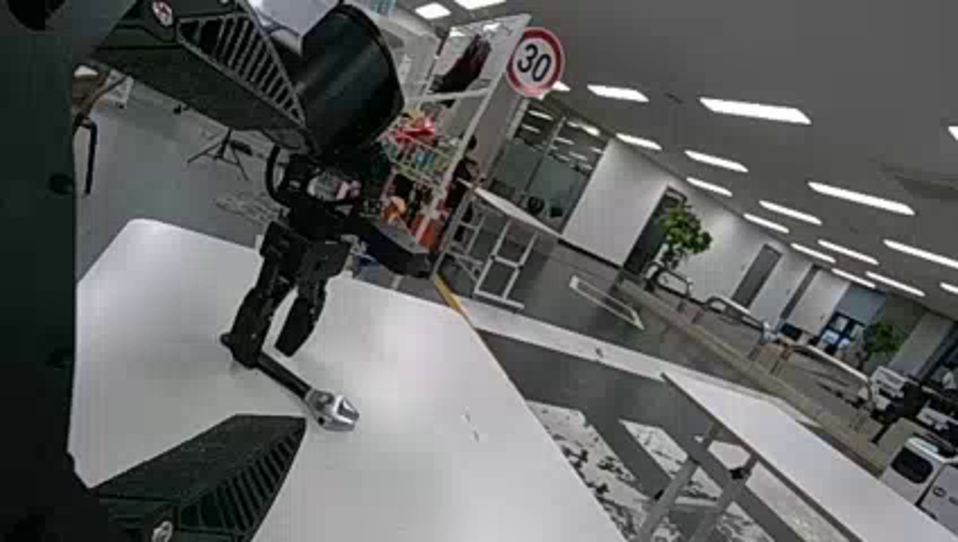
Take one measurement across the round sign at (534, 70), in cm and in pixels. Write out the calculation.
Real size: about 42.7 cm
Edges: (523, 93), (552, 35)
Apparent size = sqrt((552 - 523)^2 + (93 - 35)^2) = 65 px
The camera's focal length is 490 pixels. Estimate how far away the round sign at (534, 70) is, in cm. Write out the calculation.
Distance from the camera = focal length * real size / apparent size = 490 * 42.7 / 65 = 321.9 cm
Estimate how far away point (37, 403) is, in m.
0.086
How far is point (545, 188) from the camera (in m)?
6.188
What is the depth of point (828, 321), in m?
6.897
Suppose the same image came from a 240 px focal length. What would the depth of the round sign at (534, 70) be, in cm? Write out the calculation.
Distance from the camera = focal length * real size / apparent size = 240 * 42.7 / 65 = 157.7 cm
